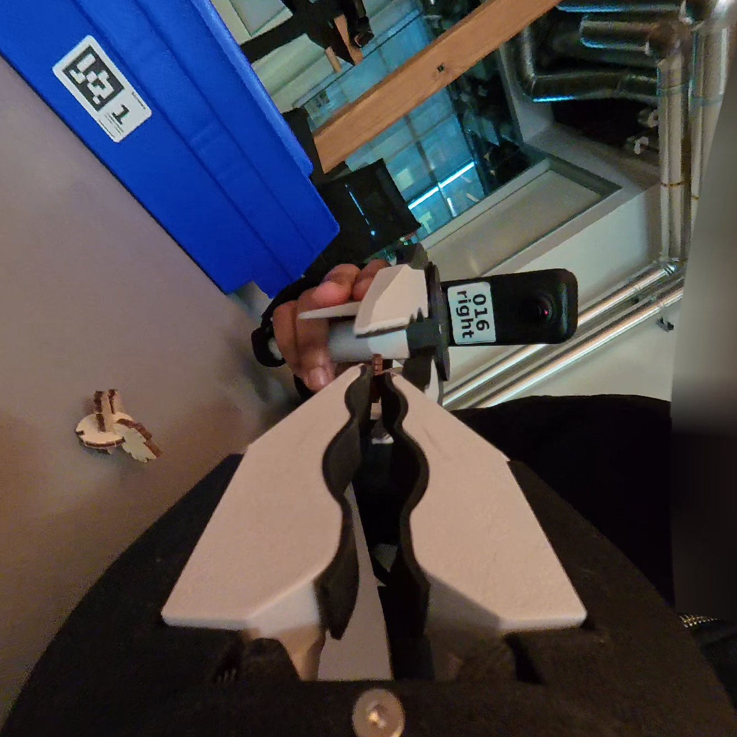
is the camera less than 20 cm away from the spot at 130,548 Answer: Yes.
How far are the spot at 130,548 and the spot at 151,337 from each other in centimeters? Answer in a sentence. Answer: I get 17.9 cm.
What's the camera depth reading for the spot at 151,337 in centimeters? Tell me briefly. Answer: Close to 23.2 cm.
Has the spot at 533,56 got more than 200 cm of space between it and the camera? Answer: Yes.
